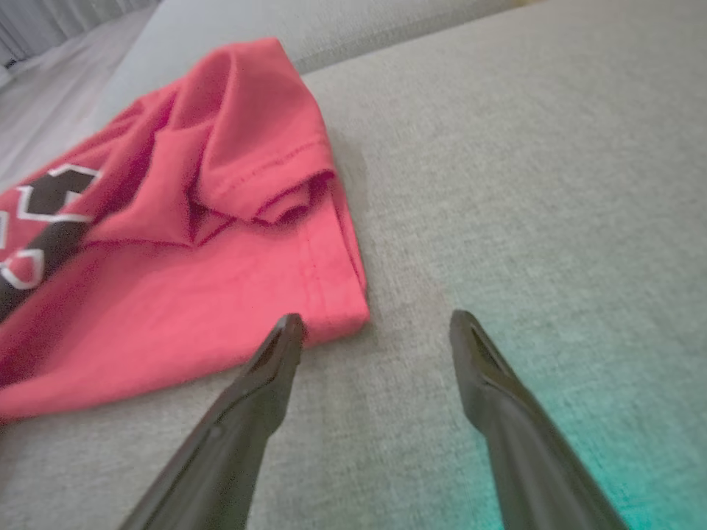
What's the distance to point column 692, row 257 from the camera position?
Somewhere near 4.1 in.
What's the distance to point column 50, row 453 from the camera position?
Somewhere near 4.5 in.
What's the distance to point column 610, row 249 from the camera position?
Somewhere near 4.5 in.
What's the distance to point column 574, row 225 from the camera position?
Somewhere near 4.8 in.
